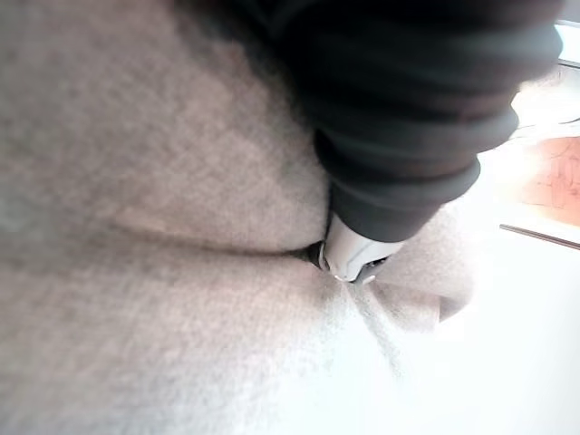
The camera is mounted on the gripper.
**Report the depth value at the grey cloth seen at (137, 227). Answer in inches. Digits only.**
2.4

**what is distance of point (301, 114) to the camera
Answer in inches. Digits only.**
2.8

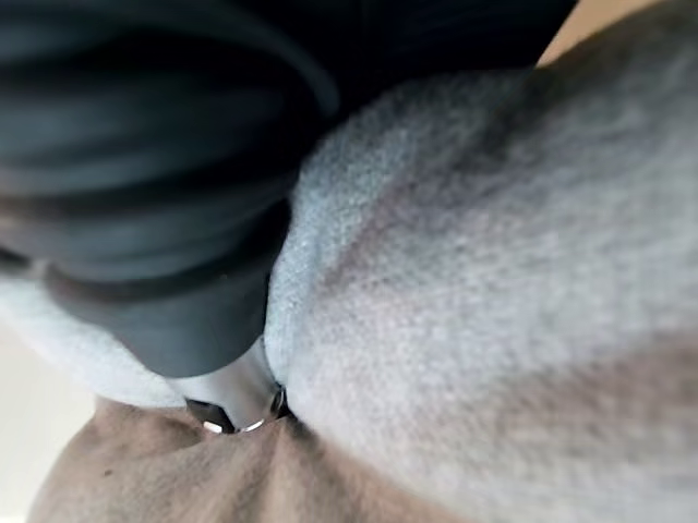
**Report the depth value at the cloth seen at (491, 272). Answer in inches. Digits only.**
2.0

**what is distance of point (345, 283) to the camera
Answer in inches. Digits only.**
2.8

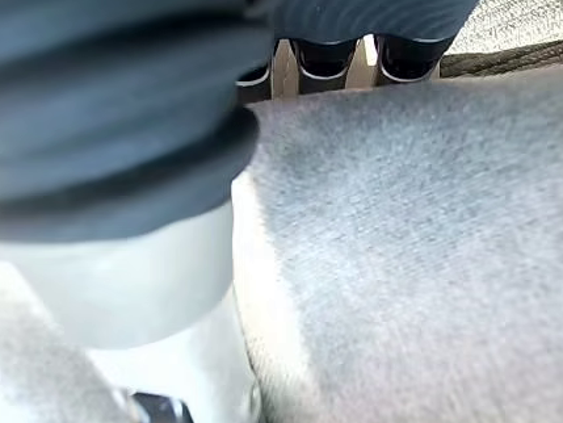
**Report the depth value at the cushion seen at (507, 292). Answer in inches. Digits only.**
3.5

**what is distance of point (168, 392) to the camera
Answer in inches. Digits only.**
3.4

